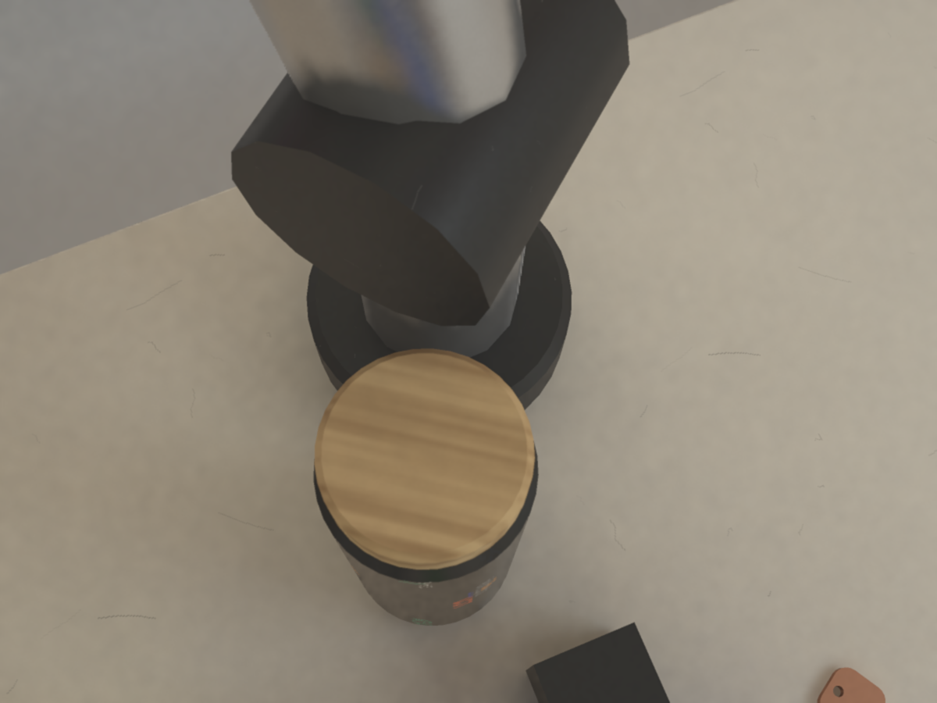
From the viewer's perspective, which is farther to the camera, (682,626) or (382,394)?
(682,626)

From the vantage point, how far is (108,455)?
412 mm

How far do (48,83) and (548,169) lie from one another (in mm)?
383

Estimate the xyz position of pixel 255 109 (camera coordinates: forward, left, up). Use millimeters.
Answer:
(646, 133, 151)

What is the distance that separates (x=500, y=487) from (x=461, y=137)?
0.086m

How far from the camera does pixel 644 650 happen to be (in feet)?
1.160

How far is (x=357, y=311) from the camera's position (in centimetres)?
39.7

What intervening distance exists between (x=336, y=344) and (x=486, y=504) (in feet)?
0.495

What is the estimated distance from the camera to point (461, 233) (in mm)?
248

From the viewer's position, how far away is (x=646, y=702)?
0.348 metres

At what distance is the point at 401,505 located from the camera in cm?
25.7

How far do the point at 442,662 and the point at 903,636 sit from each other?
0.574 ft

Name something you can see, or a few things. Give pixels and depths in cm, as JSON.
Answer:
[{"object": "jar", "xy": [426, 482], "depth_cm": 26.0}]

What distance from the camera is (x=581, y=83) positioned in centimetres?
27.0

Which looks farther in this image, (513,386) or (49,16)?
(49,16)

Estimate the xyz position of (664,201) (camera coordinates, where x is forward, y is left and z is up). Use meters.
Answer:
(0.455, -0.086, 0.066)

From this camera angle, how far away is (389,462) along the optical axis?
10.28 inches
